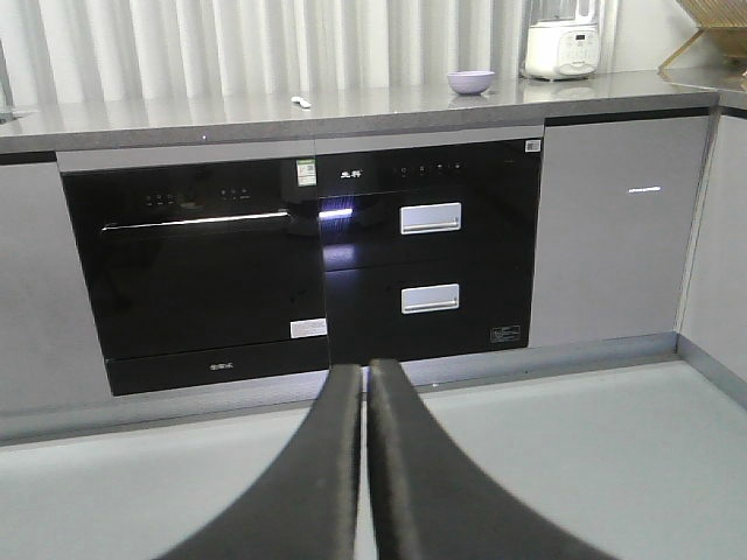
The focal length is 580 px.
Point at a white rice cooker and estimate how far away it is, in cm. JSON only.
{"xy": [564, 49], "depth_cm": 180.6}
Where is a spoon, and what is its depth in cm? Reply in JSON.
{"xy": [301, 103], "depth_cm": 159.3}
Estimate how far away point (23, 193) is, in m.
1.323
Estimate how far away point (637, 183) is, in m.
1.555
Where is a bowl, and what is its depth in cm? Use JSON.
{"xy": [472, 81], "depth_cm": 157.4}
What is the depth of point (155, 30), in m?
1.859
